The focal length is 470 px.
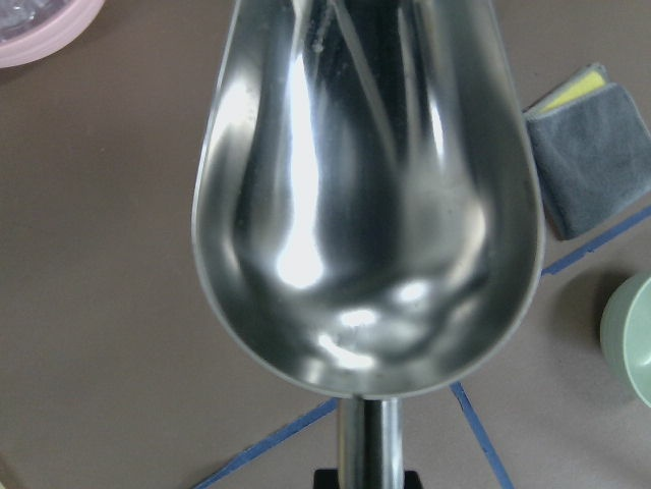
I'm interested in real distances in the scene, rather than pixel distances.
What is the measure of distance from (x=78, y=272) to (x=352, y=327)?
300 millimetres

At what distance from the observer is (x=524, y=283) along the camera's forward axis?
135mm

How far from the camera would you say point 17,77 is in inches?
13.67

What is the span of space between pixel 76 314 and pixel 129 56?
7.93 inches

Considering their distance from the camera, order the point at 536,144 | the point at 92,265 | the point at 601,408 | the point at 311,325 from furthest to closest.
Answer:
1. the point at 601,408
2. the point at 536,144
3. the point at 92,265
4. the point at 311,325

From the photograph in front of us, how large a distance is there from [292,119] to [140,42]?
0.936 feet

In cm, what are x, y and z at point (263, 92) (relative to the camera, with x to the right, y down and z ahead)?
(-1.9, -4.6, 14.4)

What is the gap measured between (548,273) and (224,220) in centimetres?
38.1

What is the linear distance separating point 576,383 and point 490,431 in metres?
0.10

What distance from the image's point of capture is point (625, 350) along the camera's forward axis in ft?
1.27

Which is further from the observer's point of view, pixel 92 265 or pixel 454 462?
pixel 454 462

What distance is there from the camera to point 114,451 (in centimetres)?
36.2

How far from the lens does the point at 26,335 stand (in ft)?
1.15

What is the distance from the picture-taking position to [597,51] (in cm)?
44.6

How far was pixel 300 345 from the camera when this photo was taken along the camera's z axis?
0.13 metres

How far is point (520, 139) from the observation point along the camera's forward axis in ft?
0.49

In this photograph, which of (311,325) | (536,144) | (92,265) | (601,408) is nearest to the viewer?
(311,325)

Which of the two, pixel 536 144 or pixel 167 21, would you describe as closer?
pixel 167 21

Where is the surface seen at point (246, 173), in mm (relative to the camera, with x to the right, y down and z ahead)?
(-24, -21, 141)

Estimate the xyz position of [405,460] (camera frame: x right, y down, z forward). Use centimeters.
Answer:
(6.8, 18.9, 40.8)

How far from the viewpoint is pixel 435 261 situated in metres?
0.14

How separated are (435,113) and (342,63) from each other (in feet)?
0.11

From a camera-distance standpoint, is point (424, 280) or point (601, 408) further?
point (601, 408)
